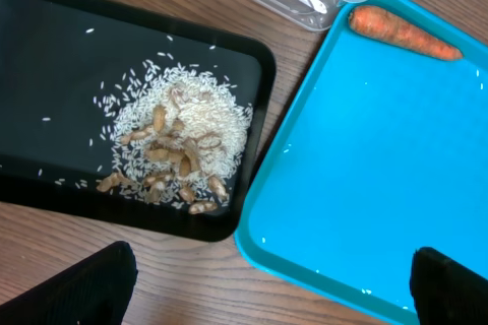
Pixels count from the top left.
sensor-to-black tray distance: 12.0 inches.
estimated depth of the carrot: 12.0 inches.
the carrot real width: 0.9 inches.
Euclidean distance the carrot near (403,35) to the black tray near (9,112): 14.7 inches.
